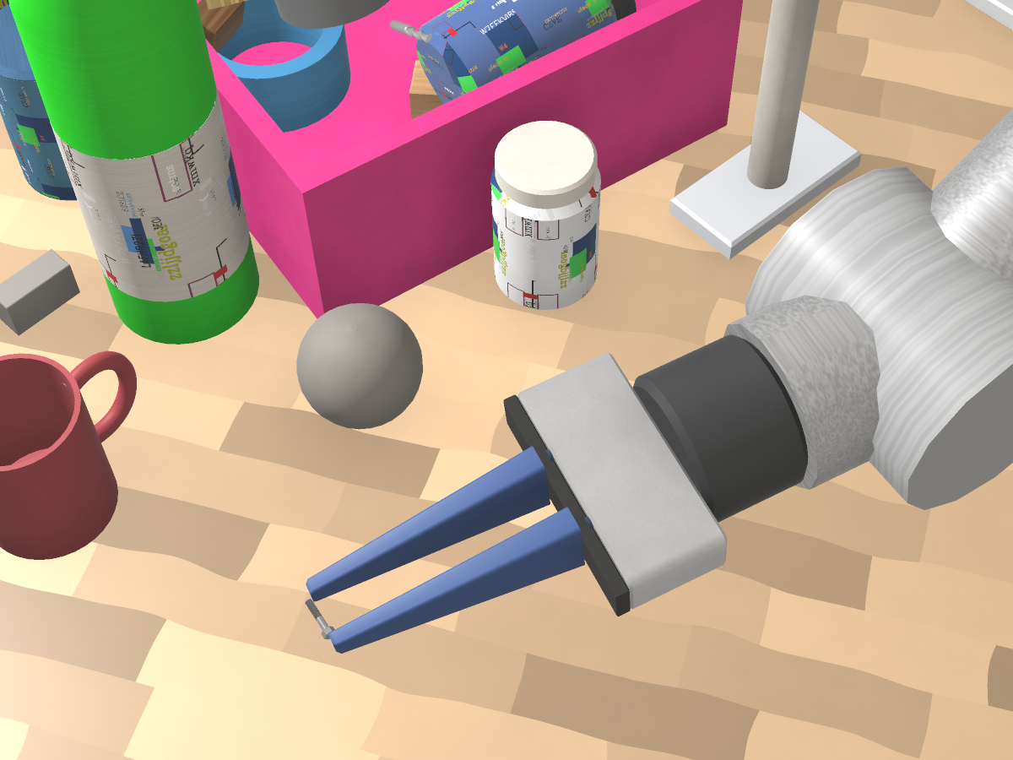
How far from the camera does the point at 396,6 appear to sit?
1.099m

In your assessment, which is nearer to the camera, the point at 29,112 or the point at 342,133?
the point at 29,112

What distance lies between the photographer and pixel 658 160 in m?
1.011

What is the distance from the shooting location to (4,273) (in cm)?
96.6

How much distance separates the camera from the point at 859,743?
0.777 m

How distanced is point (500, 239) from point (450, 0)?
0.890 ft

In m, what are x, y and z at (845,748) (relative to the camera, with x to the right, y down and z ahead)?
(0.166, 0.181, 0.775)

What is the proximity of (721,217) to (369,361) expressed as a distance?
25.3 cm

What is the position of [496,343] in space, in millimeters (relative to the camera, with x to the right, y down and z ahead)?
(-6, -22, 927)

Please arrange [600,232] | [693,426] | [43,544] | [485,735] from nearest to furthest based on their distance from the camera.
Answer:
[693,426] → [485,735] → [43,544] → [600,232]

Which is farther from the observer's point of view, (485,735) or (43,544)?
(43,544)

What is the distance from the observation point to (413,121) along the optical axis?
868mm

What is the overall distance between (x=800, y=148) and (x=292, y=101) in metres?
0.324

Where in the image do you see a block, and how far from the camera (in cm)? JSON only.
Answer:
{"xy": [36, 291], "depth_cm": 92.7}

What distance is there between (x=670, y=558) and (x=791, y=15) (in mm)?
388

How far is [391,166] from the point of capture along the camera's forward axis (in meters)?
0.864

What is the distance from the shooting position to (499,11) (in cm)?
94.1

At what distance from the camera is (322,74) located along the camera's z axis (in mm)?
1009
